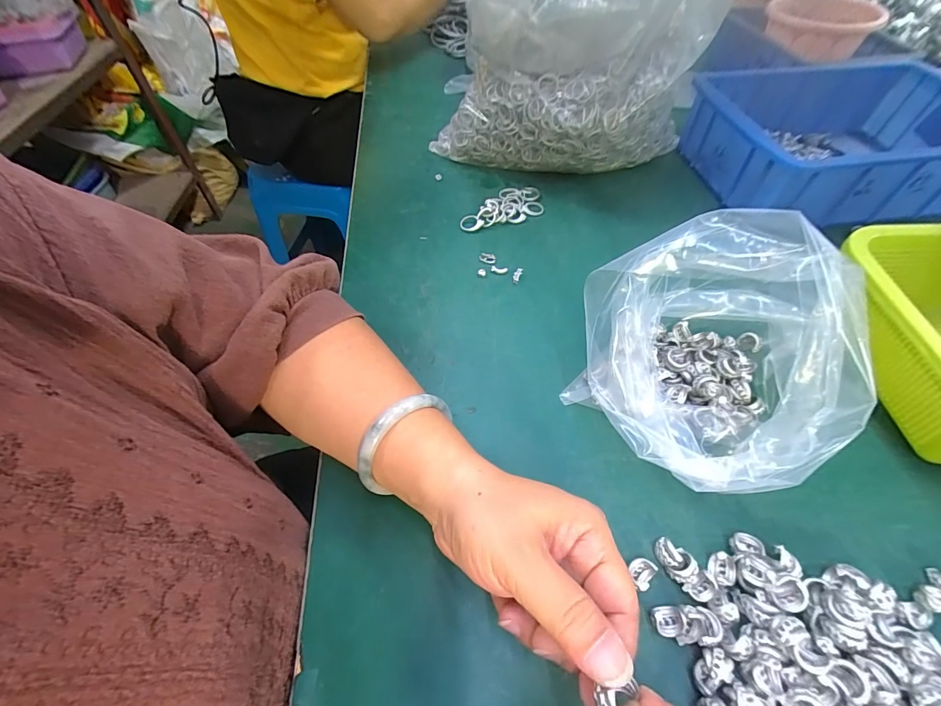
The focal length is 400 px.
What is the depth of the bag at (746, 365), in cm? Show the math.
Edges: (560, 395), (876, 395)
Physical size ≈ 19.6 cm
Size in pixels = 876 - 560 = 316 px
Depth = focal length × physical size / size in pixels = 400 × 19.6 / 316 = 24.8 cm
